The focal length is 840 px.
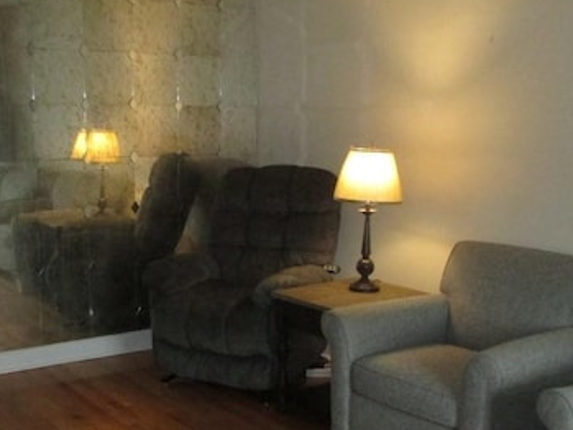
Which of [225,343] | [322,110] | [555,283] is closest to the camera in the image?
[555,283]

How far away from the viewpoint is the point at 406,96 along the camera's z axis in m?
4.15

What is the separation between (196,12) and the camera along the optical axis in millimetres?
4845

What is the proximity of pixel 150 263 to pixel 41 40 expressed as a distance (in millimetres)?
1268

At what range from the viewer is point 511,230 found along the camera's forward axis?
3701 mm

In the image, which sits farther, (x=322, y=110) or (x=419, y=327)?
(x=322, y=110)

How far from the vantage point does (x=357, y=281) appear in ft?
12.7

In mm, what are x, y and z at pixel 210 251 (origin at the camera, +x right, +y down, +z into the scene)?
(-413, 202, 4553)

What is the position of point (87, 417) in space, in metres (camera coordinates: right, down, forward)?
(-0.91, 0.93, 3.76)

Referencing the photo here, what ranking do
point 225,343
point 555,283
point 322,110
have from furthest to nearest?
point 322,110 → point 225,343 → point 555,283

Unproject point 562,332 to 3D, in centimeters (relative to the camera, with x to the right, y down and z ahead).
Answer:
(99, 42, 306)

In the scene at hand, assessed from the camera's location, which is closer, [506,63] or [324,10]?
[506,63]

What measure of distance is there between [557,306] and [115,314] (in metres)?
2.52

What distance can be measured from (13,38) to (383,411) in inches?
100

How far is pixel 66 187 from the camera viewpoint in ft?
14.4

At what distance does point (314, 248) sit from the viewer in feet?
14.1

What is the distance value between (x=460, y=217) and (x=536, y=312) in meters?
0.77

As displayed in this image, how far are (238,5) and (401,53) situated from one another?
1.27 meters

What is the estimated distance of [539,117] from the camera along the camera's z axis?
3.57 m

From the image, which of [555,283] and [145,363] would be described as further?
[145,363]

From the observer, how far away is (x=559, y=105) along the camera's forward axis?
11.5 feet

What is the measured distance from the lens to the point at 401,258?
423 cm

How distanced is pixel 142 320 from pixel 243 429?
4.56ft
